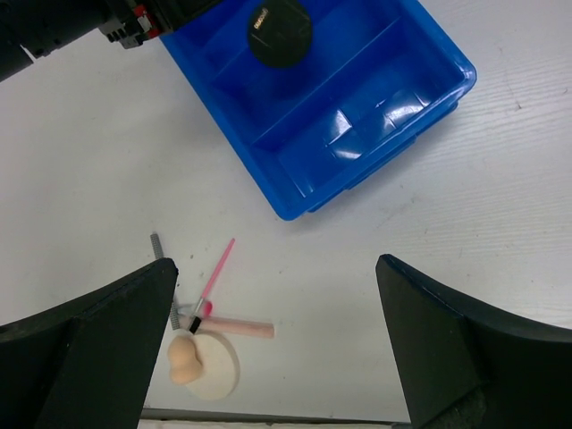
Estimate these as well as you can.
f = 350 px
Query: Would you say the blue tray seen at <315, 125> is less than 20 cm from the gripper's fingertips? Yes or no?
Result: No
